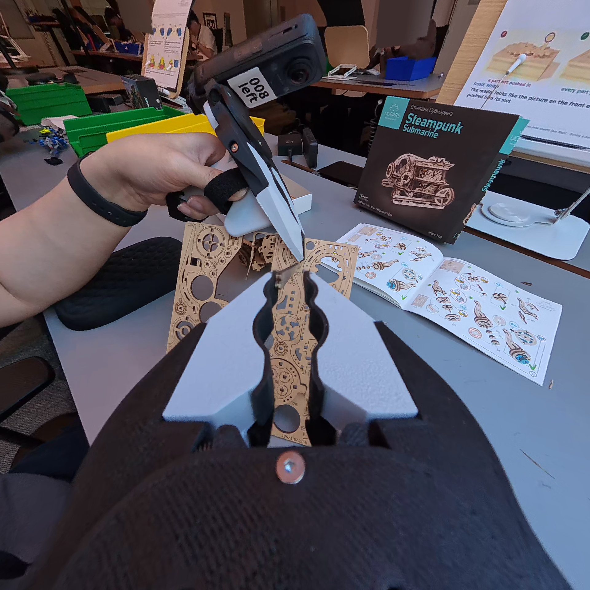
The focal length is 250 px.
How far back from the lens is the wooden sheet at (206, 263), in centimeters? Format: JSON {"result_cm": 23.1}
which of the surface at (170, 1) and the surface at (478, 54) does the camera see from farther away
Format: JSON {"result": "surface at (170, 1)"}
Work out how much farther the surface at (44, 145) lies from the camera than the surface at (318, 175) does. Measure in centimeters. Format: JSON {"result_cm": 14.4}
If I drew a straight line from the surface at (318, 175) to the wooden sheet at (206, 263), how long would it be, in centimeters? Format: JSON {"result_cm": 50.1}
